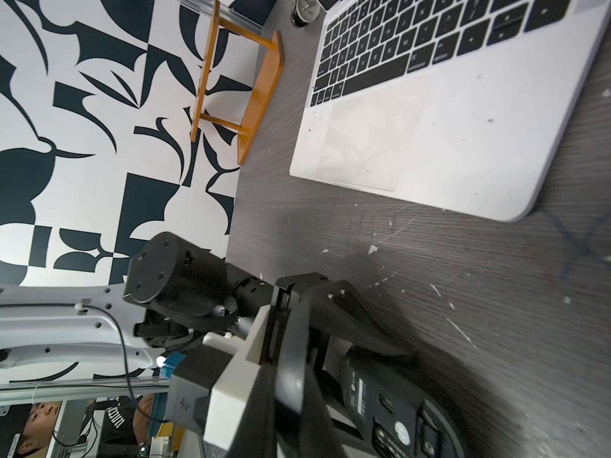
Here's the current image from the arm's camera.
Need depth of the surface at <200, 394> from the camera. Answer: About 12.5 cm
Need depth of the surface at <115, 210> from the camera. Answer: About 65.3 cm
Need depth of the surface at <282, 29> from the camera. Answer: About 57.1 cm
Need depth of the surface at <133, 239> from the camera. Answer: About 67.7 cm
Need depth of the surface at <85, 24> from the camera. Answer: About 59.3 cm
